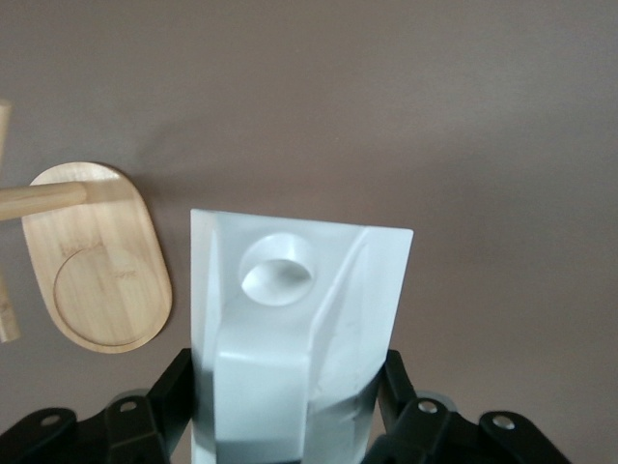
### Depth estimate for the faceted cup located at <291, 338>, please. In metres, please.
The depth is 0.121 m.

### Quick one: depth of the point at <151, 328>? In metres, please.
About 0.430 m from the camera.

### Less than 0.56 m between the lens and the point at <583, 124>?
Yes

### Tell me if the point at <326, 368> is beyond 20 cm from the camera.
No

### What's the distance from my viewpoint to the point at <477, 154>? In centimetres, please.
42.6 cm from the camera.

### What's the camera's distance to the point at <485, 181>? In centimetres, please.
It's roughly 43.3 cm from the lens.

